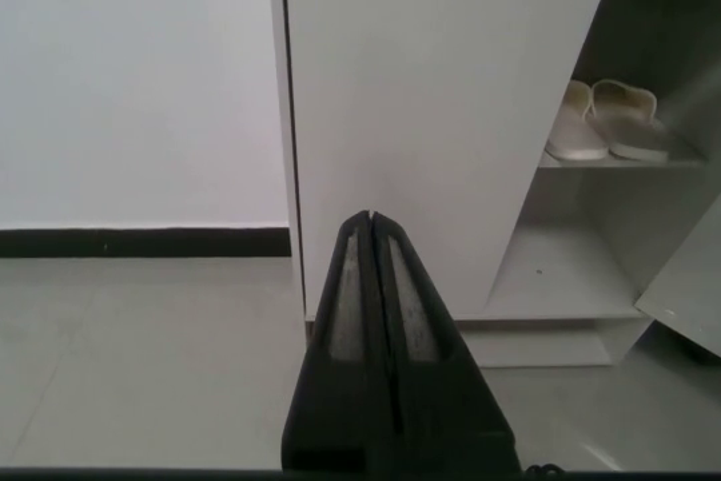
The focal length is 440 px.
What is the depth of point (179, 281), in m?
0.918
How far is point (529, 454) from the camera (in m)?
0.696
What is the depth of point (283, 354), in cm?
81.1
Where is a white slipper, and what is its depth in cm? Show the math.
Position in the image: (628, 127)
Opposite edges: (592, 120), (654, 120)
Span in the image = 654 - 592 = 62 px
True span ~ 8.9 cm
Distance = focal length * true span / span in the image = 440 * 8.9 / 62 = 63.2 cm
